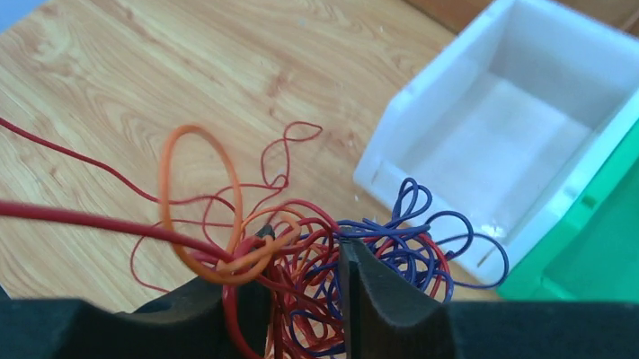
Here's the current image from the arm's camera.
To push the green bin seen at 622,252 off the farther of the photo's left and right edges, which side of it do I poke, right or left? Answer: right
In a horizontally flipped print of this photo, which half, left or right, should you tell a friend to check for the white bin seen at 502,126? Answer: left
